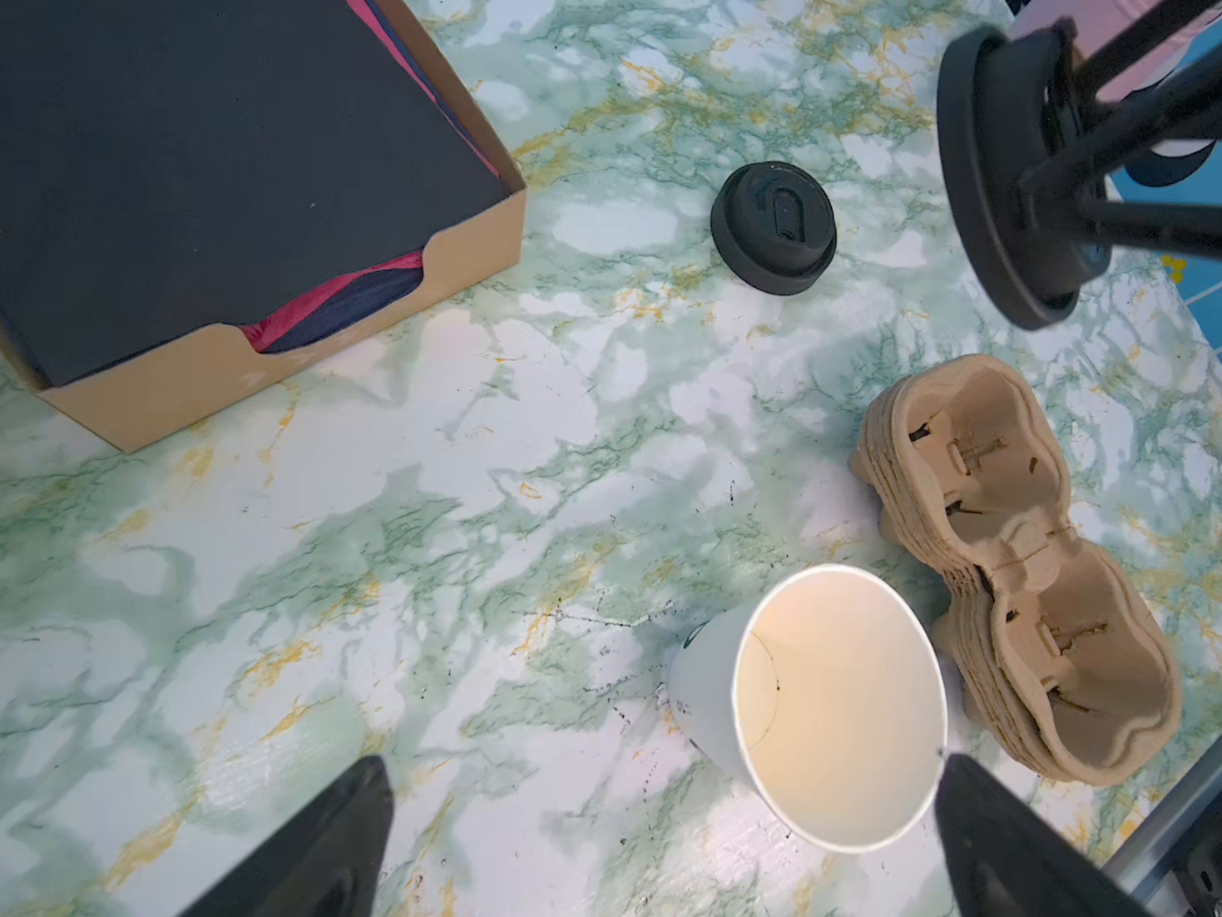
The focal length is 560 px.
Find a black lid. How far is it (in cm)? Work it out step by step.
Pixel: (773, 226)
Edges: (736, 273), (813, 178)
Apparent span = √((813 - 736)² + (273 - 178)²) = 122 px
True span ≈ 8.5 cm
Distance from the camera = focal length · true span / apparent span = 560 · 8.5 / 122 = 39.0 cm
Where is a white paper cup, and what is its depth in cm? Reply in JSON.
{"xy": [806, 681], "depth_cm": 28.1}
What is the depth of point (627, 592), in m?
0.297
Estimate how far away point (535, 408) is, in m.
0.310
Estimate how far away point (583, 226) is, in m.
0.354
